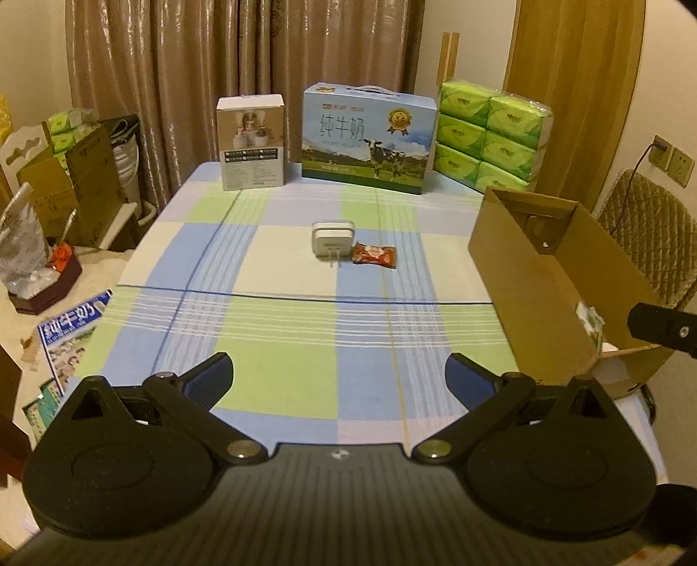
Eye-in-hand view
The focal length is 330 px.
The depth of pixel x=177, y=151 is 55.6 in.
The scene depth at pixel x=390, y=311 is 17.1 in.
The camera sees pixel x=391, y=337 at a depth of 15.8 in.
The z-distance from the camera to pixel x=549, y=468 is 1.8 in.
Pixel x=146, y=49 sits 40.2 in from the camera.
The scene depth at pixel x=194, y=103 is 51.5 in.
